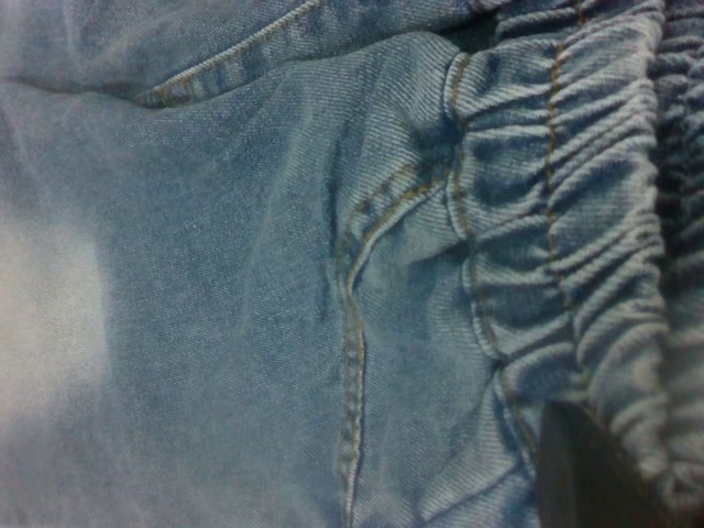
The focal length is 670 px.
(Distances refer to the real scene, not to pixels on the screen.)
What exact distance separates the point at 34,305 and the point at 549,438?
0.251 metres

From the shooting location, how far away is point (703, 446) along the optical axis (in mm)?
105

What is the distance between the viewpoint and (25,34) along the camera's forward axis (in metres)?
0.309

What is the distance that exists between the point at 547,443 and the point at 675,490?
0.82 inches

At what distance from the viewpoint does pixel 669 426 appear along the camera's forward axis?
0.114 metres

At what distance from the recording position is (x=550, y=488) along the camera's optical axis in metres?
0.113

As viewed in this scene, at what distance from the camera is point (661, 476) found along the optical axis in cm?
11.4

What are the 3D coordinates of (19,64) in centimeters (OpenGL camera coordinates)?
(-15.1, 9.5, -31.1)

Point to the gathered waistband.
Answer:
(572, 219)

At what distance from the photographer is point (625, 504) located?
0.296ft

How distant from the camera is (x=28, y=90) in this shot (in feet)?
1.007

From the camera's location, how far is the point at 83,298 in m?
0.289

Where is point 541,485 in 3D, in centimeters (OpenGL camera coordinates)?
(3.5, -3.9, -12.1)
